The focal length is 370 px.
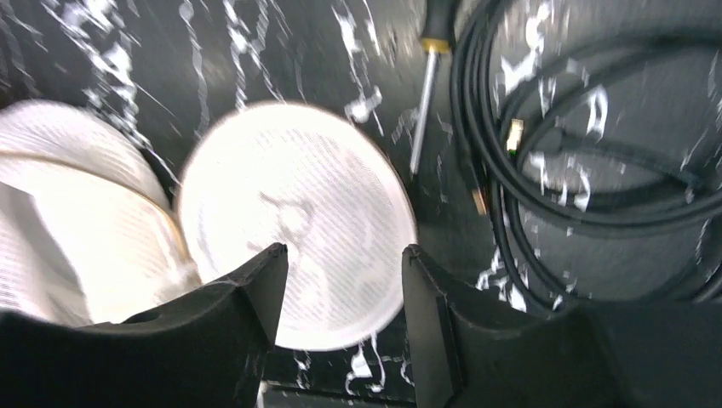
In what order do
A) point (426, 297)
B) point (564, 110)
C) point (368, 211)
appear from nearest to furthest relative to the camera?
point (426, 297) < point (564, 110) < point (368, 211)

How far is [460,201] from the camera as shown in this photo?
8.16 inches

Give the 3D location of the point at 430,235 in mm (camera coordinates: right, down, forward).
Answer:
(40, 16, 218)

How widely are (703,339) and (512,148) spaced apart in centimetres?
16.7

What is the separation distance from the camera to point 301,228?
0.237 metres

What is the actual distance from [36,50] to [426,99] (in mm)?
263

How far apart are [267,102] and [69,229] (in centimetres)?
15.5

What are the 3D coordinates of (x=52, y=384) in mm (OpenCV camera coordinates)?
(-33, 19, 39)

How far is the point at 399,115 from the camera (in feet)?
0.659

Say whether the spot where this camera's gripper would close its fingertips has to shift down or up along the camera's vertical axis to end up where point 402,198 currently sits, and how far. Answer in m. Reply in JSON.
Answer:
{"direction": "up", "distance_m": 0.023}

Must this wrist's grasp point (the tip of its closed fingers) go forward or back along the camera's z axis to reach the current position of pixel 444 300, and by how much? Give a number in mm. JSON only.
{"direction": "back", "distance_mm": 65}

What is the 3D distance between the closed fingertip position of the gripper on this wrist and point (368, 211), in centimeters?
7.6

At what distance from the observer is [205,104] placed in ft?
0.747

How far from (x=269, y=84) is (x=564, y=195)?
0.174m

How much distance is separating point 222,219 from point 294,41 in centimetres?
12.3

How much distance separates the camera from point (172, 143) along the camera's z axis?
9.53 inches

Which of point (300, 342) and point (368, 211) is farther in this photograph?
point (300, 342)

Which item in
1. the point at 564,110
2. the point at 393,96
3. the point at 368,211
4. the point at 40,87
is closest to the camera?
the point at 564,110

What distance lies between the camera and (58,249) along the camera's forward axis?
0.781 feet

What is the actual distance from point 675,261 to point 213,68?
27.6cm

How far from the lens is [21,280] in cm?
23.6

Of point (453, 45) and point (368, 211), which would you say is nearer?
point (453, 45)

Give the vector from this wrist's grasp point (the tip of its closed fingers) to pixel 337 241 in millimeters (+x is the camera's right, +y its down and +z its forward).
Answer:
(-7, 4, 85)

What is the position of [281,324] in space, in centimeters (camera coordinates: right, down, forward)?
(-5.8, 8.4, 26.4)

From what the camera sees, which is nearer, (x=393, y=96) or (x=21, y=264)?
(x=393, y=96)

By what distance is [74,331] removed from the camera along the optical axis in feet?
0.136

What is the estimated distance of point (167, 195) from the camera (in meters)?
0.256
